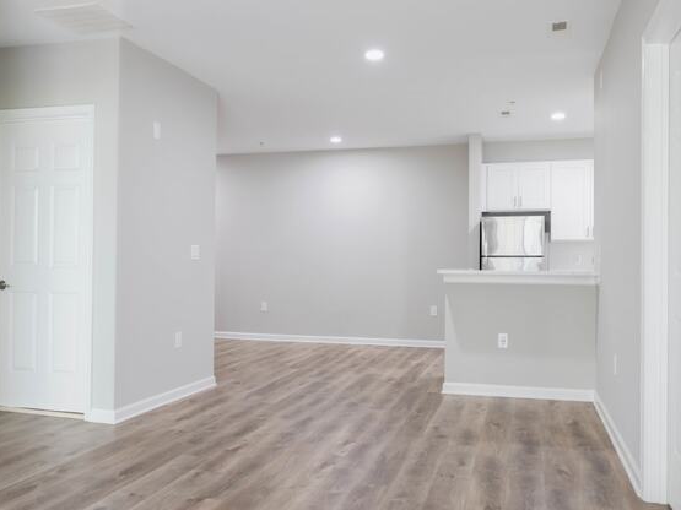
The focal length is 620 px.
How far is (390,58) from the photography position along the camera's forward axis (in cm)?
460

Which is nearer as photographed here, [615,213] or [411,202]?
[615,213]

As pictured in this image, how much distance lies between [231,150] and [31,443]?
5446mm

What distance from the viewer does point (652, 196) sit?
2.74 m

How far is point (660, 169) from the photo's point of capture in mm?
2725

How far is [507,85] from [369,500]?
150 inches

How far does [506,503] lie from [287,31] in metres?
3.10

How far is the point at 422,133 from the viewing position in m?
7.19

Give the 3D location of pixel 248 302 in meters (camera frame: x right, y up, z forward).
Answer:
(-1.28, -0.66, 8.55)

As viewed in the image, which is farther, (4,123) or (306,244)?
(306,244)

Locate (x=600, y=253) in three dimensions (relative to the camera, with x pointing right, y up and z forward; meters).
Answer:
(1.91, 0.01, 4.54)

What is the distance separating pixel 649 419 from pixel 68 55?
13.7 feet

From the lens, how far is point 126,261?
4193mm

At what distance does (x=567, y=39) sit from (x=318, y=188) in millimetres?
4568

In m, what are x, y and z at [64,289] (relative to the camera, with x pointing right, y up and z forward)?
(-1.91, -0.24, 4.25)

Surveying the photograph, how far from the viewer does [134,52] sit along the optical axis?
169 inches

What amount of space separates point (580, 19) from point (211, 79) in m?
2.87

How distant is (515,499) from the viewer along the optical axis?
280 centimetres

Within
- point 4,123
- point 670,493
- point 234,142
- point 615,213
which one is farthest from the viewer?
point 234,142

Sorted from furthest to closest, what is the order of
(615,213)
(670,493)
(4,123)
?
1. (4,123)
2. (615,213)
3. (670,493)

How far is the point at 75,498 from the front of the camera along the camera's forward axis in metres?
2.76

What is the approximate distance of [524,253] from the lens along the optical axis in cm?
713
